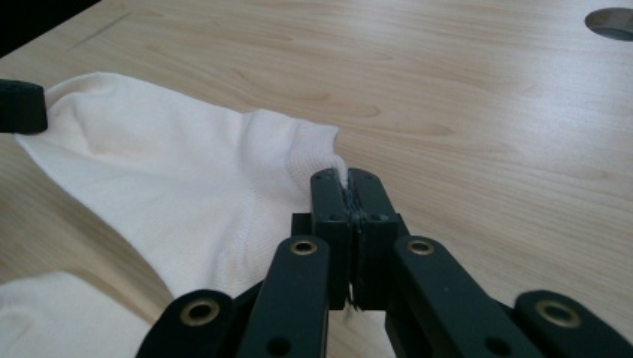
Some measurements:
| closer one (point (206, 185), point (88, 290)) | point (206, 185) |
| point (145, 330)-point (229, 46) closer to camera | point (145, 330) |
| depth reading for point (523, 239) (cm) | 15.8 |
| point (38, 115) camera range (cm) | 16.7 |
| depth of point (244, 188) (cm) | 14.3 |
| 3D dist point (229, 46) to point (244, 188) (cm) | 21.8 |
